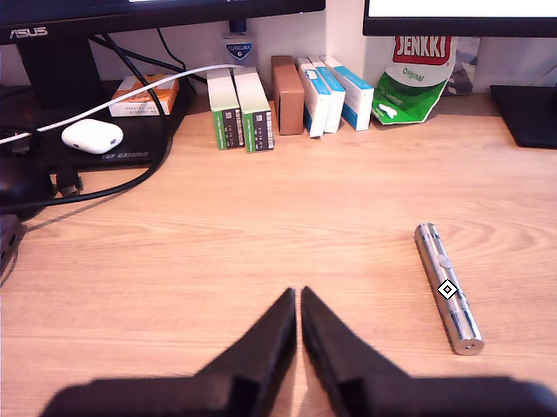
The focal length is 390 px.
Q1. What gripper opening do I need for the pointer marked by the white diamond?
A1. 0.019m.

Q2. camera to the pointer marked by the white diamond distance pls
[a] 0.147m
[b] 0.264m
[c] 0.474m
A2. b

